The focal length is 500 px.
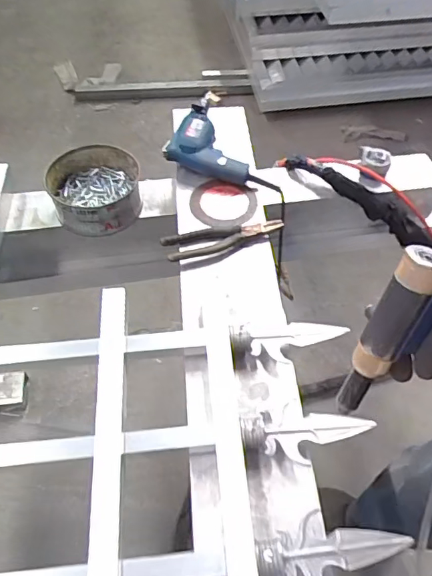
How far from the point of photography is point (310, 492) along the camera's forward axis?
57.7 cm

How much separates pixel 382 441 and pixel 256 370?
0.662 m

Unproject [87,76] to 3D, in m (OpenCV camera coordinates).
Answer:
(-0.642, -1.061, 2.494)

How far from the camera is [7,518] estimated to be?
1.213 metres

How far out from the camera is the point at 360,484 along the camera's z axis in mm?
1187

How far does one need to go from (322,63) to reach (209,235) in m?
1.680

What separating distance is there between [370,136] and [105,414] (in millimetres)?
1811

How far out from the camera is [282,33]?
2.155 meters

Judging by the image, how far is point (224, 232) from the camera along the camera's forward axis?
822 mm

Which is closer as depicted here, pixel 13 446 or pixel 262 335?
pixel 13 446

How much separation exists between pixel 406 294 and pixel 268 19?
2.156 m

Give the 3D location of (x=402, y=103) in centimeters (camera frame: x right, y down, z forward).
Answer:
(79.4, -78.8, 211.4)

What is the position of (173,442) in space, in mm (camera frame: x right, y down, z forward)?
(-50, 182, 593)

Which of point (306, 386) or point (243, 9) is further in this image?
point (243, 9)

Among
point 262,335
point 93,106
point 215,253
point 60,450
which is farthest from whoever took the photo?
point 93,106

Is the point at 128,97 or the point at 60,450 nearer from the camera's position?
the point at 60,450

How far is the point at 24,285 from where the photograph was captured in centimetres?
98.6

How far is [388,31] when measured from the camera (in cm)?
211.8

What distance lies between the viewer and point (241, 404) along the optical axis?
659 mm

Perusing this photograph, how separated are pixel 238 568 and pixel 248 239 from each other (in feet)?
1.548

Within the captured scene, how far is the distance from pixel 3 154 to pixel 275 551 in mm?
2133

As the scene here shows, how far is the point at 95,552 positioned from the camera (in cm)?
52.5

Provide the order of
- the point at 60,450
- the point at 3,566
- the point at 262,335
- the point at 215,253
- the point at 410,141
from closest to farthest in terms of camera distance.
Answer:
the point at 60,450, the point at 262,335, the point at 215,253, the point at 3,566, the point at 410,141
